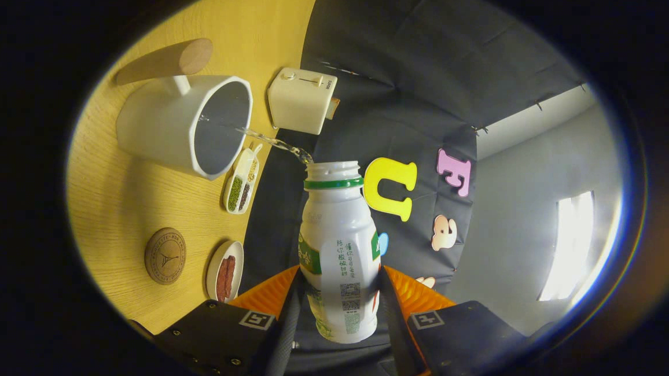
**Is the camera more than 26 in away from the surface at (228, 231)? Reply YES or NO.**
NO

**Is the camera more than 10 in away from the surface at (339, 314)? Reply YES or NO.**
NO

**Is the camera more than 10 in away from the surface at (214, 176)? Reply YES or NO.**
NO

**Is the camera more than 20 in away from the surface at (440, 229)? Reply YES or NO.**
YES

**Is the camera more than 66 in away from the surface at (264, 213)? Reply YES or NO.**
NO

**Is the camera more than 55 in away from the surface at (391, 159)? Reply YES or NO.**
NO

